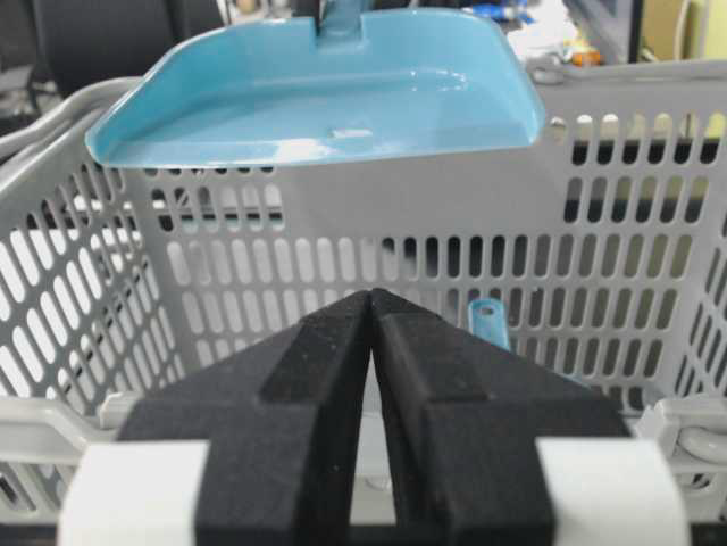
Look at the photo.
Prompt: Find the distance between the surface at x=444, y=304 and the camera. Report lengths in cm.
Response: Approx. 44.1cm.

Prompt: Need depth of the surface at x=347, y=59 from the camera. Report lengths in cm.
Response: Approx. 34.5cm.

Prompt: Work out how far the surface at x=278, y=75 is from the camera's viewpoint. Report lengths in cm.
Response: Approx. 34.8cm.

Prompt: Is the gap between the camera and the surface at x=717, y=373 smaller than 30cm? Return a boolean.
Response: False

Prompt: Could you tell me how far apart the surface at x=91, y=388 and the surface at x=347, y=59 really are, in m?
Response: Approx. 0.206m.

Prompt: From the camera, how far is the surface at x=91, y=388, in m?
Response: Approx. 0.374m.

